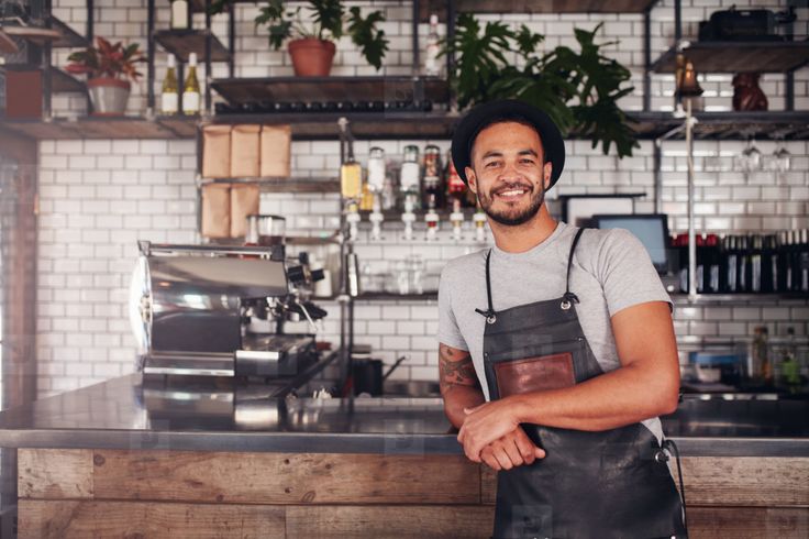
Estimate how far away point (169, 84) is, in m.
4.199
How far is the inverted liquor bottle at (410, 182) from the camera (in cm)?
406.6
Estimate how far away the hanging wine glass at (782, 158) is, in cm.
406.6
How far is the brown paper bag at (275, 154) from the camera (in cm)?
405.9
